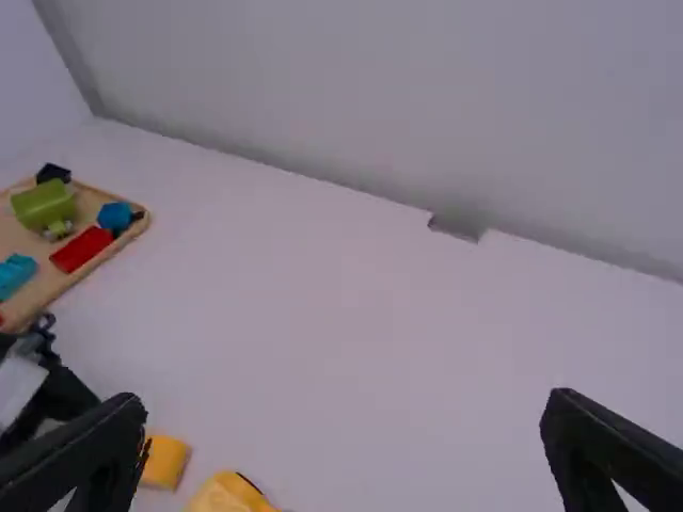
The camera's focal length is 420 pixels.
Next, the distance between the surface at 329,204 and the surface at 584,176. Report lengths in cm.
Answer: Close to 29.5 centimetres.
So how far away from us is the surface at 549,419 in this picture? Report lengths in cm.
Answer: The depth is 9.3 centimetres.
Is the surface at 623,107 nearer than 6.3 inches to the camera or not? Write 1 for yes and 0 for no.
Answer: 0
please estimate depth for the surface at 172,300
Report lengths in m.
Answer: 0.452 metres, roughly.
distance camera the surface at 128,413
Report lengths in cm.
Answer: Estimated at 8.9 centimetres.
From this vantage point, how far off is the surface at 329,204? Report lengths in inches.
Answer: Approximately 21.8 inches.
